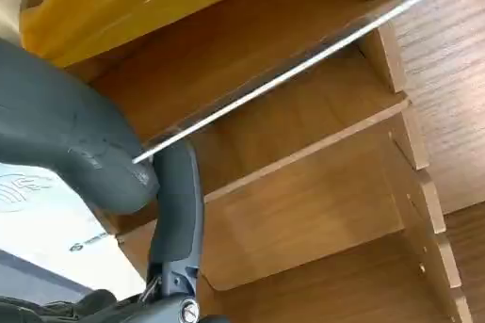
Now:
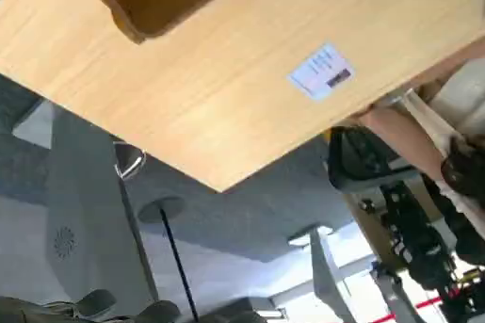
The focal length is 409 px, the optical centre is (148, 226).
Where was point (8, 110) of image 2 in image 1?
hidden
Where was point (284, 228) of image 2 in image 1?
out of view
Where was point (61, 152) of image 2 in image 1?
hidden
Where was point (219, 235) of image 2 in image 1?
out of view
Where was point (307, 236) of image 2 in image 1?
out of view
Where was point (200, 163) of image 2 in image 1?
out of view
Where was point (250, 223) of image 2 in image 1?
out of view
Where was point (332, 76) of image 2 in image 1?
hidden
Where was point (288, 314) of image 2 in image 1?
out of view
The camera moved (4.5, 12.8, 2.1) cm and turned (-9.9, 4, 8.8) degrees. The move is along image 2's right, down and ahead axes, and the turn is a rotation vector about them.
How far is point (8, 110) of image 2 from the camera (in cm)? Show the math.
In image 1: hidden, so can't triangulate
Estimated depth ≈ 133.1 cm
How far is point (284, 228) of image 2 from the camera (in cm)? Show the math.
In image 1: out of view, so can't triangulate
Estimated depth ≈ 320.3 cm
